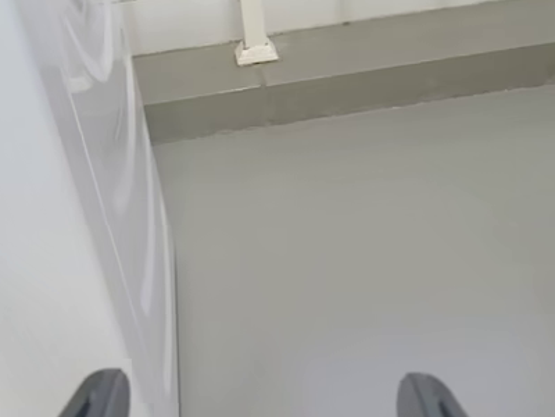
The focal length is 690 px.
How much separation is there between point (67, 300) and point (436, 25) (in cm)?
97.9

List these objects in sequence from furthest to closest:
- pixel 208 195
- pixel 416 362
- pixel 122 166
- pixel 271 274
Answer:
pixel 208 195
pixel 271 274
pixel 416 362
pixel 122 166

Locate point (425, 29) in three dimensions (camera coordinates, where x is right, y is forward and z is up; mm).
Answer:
(250, 1201, 300)

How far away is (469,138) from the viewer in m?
1.03

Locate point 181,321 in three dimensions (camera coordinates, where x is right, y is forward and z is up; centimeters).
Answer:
(-10.8, 74.9, -12.7)

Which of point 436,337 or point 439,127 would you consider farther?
point 439,127

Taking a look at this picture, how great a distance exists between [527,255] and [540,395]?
211mm

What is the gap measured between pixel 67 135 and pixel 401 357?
437 millimetres

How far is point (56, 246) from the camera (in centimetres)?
38.0

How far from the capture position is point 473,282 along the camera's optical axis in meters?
0.76

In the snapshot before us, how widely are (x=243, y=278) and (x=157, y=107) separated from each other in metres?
0.38

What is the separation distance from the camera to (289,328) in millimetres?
727

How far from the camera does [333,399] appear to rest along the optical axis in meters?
0.64

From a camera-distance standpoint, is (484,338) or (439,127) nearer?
(484,338)

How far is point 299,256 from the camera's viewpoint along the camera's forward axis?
2.730ft

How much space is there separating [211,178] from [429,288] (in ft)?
1.30

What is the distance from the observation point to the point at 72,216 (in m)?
0.37

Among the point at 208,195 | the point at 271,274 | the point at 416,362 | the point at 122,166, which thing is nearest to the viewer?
the point at 122,166

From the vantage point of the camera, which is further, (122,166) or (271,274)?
(271,274)

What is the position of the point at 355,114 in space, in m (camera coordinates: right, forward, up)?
(0.127, 1.138, 0.151)

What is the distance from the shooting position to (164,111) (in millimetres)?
1067

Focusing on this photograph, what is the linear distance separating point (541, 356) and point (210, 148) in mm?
616

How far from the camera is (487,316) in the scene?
0.71 metres
